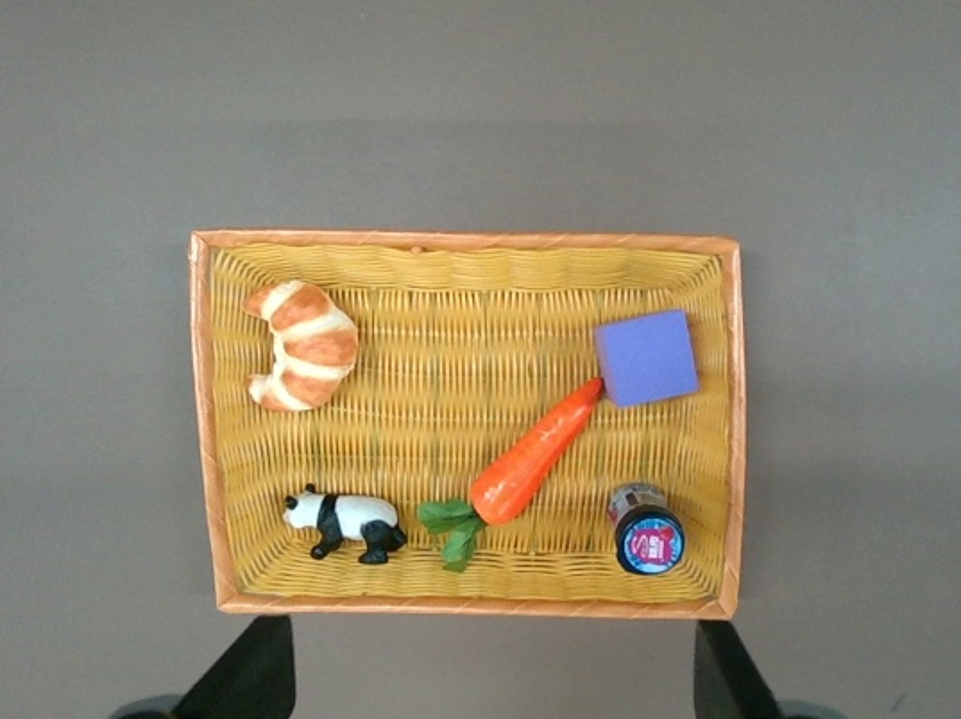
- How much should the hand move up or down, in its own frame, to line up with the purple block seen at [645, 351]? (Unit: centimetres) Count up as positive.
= 6.7
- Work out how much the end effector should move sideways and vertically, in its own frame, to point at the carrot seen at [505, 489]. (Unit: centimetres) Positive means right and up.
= -1.4, -3.8
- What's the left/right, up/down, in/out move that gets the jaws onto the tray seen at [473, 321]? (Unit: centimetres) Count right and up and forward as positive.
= -4.2, 9.0, 40.2
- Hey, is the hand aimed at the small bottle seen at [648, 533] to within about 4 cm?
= no
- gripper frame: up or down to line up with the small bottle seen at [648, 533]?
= down
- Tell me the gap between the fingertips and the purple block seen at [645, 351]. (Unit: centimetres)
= 35.8
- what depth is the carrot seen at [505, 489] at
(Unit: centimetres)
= 52.8
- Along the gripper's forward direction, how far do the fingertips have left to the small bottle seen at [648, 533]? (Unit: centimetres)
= 31.7
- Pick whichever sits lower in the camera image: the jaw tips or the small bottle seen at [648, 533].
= the jaw tips
